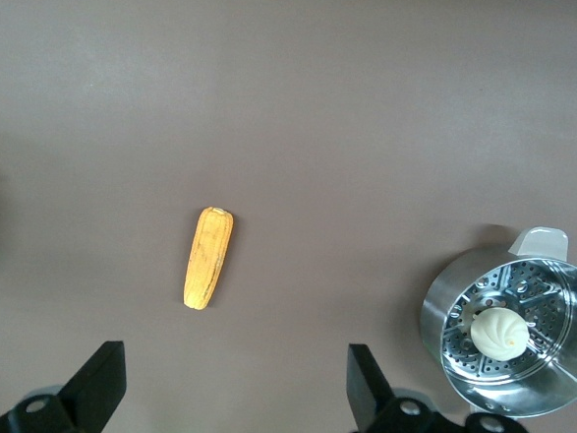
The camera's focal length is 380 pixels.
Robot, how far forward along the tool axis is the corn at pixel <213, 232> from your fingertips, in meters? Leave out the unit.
0.375
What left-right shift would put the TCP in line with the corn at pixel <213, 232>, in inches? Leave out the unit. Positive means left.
2.3
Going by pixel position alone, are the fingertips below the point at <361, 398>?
no
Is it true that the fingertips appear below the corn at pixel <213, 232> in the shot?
yes
